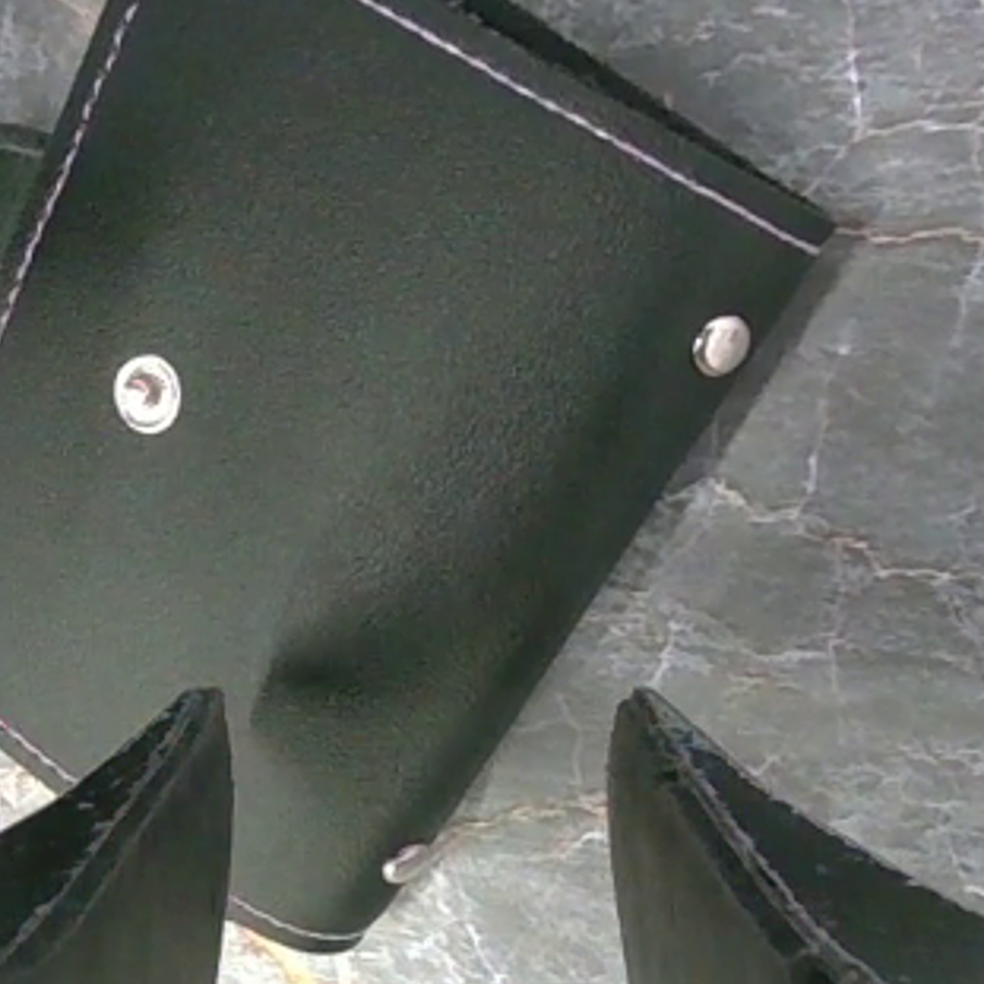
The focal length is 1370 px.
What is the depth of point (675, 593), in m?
0.161
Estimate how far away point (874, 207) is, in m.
0.147
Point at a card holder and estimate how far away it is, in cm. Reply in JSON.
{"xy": [397, 280], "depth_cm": 14.7}
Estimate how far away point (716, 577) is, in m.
0.160
